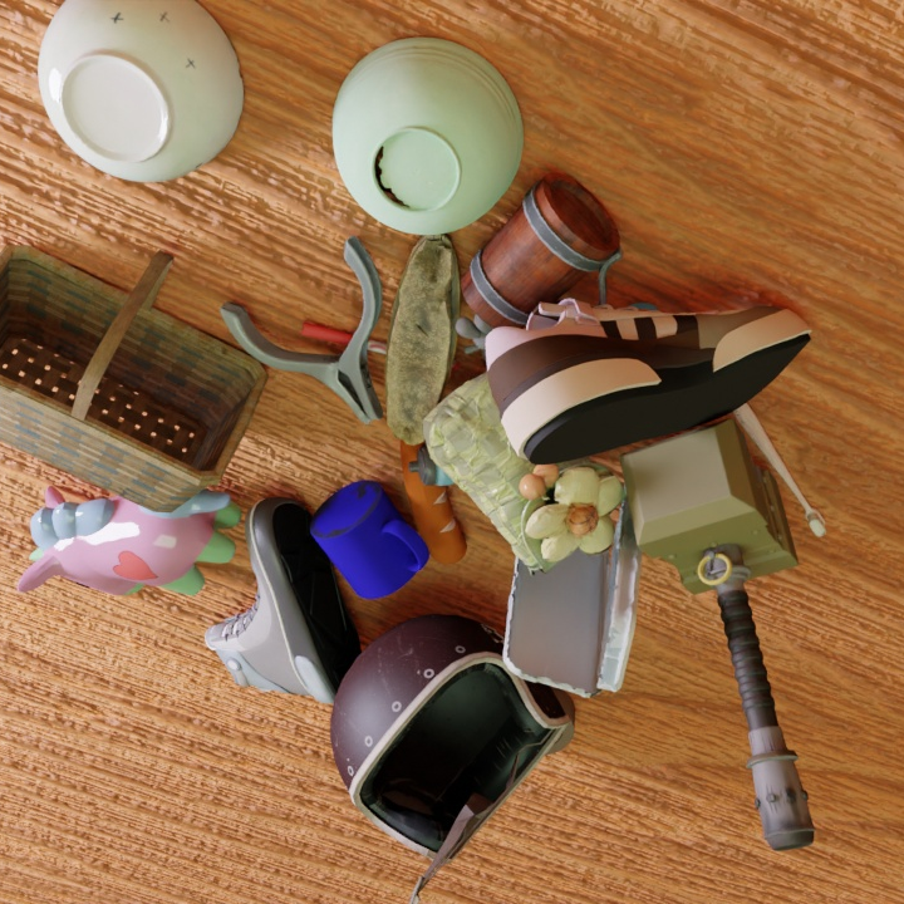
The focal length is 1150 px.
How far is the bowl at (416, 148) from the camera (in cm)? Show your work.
Edges: (427, 37), (427, 235)
Real size across the line of sight ≈ 14.9 cm
Size in pixels = 235 - 37 = 198 px
Depth = focal length × real size / size in pixels = 1150 × 14.9 / 198 = 86.5 cm
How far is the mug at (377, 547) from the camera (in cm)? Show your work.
Edges: (332, 493), (403, 586)
Real size across the line of sight ≈ 11.1 cm
Size in pixels = √((403 - 332)² + (586 - 493)²) = 117 px
Depth = focal length × real size / size in pixels = 1150 × 11.1 / 117 = 109.1 cm
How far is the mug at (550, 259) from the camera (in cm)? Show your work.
Edges: (596, 197), (490, 326)
Real size across the line of sight ≈ 13.3 cm
Size in pixels = √((596 - 490)² + (326 - 197)²) = 167 px
Depth = focal length × real size / size in pixels = 1150 × 13.3 / 167 = 91.6 cm
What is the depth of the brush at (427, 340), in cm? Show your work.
Edges: (435, 236), (409, 445)
Real size across the line of sight ≈ 17.9 cm
Size in pixels = √((435 - 409)² + (445 - 236)²) = 211 px
Depth = focal length × real size / size in pixels = 1150 × 17.9 / 211 = 97.6 cm
